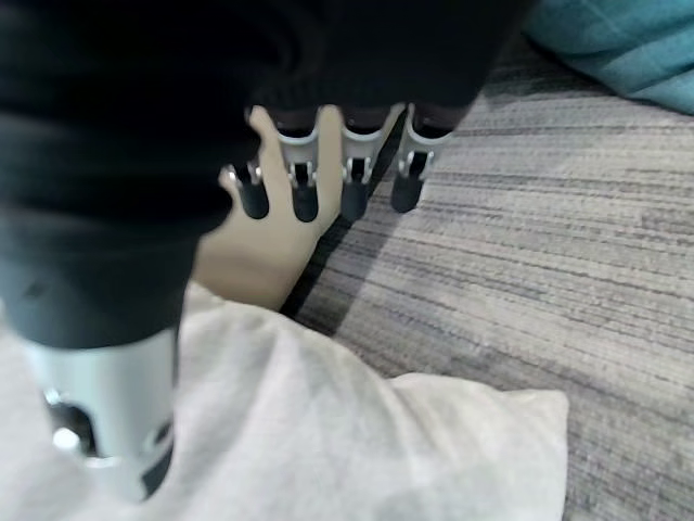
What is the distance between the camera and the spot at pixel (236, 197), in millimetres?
307 mm
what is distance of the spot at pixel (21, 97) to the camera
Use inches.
1.6 in
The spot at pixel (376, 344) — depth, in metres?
0.376 m
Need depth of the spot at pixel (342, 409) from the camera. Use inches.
6.6 in
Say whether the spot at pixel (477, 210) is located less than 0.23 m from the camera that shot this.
No
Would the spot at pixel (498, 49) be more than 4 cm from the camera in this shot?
Yes
